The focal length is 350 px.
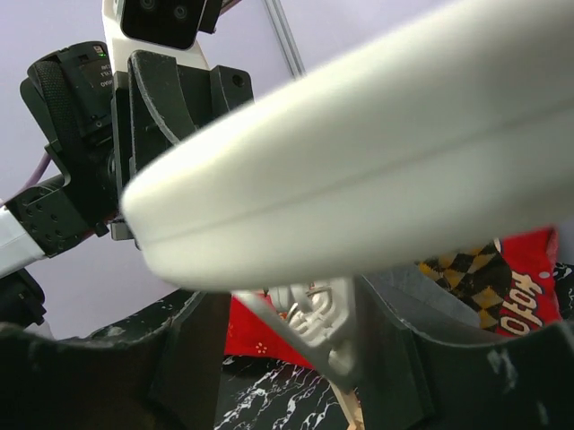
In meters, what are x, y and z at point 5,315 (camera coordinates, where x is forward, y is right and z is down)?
(0.414, -0.339, 0.116)

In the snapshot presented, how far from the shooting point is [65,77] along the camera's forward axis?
0.742ft

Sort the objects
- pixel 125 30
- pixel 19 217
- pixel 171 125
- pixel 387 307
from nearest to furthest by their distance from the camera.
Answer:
pixel 387 307
pixel 171 125
pixel 125 30
pixel 19 217

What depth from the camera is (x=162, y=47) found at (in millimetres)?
203

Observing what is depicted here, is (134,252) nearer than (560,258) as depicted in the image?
No

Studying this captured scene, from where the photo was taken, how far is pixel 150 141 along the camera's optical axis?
0.174 metres

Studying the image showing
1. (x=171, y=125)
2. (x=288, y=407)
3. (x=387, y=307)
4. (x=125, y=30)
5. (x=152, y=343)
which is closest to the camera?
(x=152, y=343)

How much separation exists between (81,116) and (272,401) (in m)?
0.563

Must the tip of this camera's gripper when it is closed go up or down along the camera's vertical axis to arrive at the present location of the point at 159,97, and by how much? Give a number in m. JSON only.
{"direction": "up", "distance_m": 0.076}

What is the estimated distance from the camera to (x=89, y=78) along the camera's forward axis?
22.8cm

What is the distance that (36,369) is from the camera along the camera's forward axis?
0.129 ft

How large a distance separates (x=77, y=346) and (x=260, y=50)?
0.992m

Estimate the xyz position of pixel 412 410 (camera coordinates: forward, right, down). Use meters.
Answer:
(0.066, 0.023, 0.037)

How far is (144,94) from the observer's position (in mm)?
161

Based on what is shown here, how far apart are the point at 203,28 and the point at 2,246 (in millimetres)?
261

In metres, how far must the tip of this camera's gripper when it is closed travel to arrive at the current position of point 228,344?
0.668

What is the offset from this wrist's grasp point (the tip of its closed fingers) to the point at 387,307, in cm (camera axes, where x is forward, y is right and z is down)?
(-6.1, 2.6, 0.3)

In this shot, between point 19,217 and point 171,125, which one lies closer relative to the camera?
point 171,125

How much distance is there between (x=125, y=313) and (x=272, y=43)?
0.778m

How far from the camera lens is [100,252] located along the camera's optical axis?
76.5cm

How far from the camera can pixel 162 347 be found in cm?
6.8

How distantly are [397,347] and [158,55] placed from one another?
172 mm

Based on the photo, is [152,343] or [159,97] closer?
[152,343]

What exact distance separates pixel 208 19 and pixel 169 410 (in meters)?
0.210

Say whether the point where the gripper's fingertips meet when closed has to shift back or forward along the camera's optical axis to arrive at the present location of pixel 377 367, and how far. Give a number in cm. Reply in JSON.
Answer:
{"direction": "back", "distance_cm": 6.0}

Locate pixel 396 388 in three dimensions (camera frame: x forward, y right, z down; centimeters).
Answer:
(7.3, 2.2, 3.6)

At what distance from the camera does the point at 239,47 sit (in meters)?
0.891
